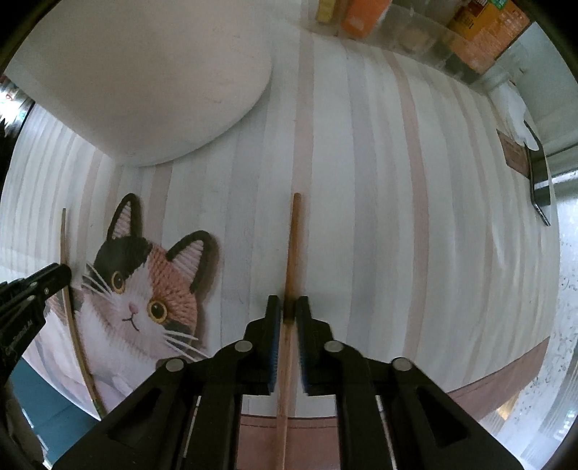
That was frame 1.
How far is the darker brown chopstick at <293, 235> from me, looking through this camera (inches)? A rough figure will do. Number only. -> 5
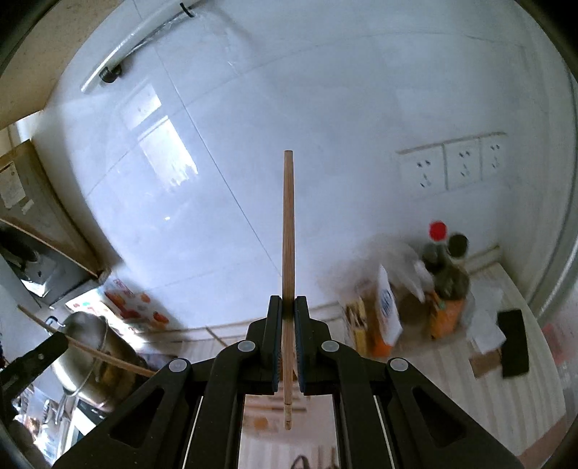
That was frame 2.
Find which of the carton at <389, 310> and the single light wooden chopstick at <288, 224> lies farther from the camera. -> carton
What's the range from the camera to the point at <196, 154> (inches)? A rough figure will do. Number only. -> 12
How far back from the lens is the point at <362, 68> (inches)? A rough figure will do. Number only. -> 8
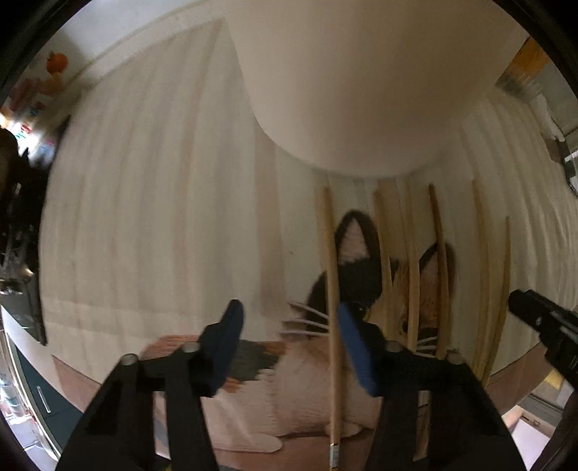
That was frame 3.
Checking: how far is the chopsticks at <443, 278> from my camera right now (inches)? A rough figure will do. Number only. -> 5
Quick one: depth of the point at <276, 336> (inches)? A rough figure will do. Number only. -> 5
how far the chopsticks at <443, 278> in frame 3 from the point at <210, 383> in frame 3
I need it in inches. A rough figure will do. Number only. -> 6
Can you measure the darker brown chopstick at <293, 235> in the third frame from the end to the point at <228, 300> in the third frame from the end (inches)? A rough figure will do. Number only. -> 2
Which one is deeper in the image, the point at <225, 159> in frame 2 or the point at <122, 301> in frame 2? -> point at <122, 301> in frame 2
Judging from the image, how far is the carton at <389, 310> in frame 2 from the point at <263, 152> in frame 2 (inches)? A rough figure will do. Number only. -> 12
